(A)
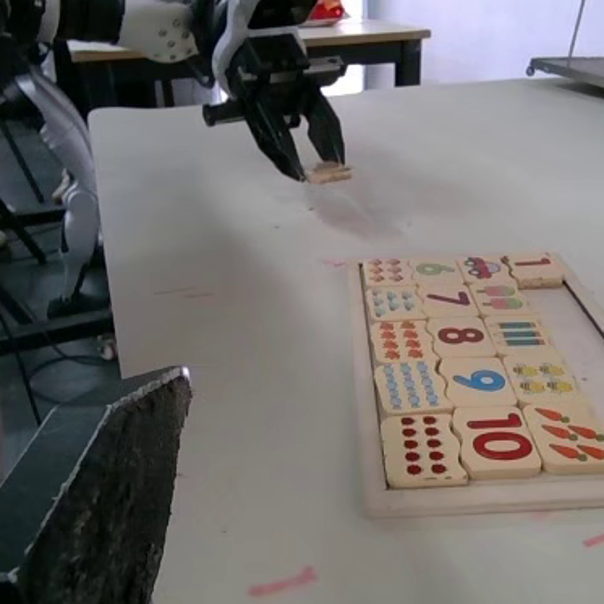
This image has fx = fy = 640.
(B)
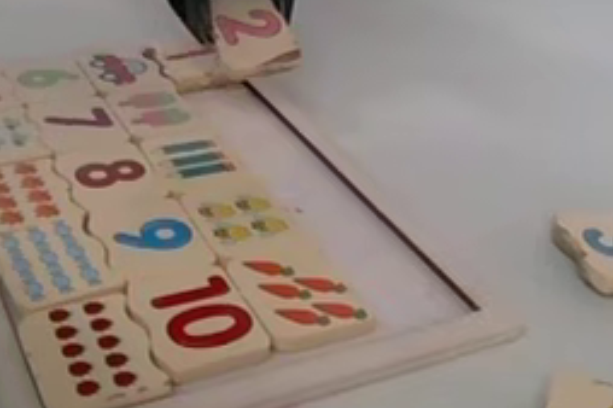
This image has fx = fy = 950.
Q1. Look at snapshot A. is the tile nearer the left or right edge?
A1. right

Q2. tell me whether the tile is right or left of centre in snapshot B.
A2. left

